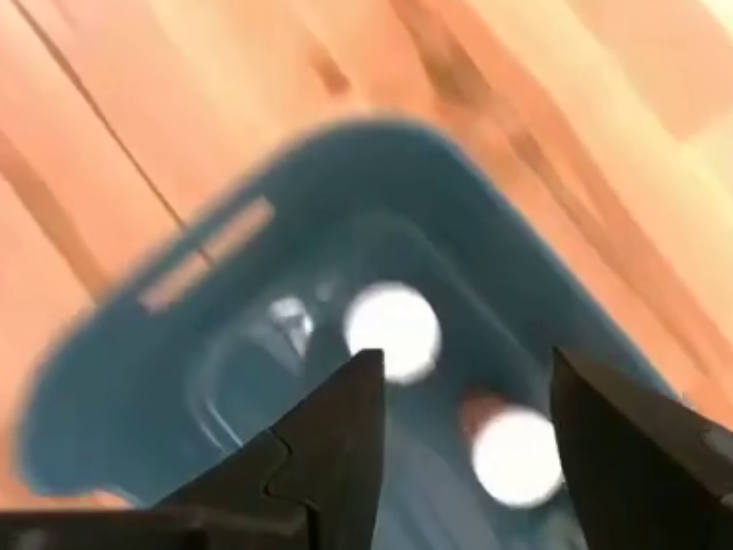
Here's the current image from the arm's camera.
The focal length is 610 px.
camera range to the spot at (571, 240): 9 inches
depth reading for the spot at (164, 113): 10 inches
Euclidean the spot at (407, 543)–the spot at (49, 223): 8 inches
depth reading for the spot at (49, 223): 10 inches
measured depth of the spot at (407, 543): 9 inches
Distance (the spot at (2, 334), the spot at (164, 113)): 4 inches
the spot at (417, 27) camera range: 10 inches
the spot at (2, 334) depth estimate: 10 inches
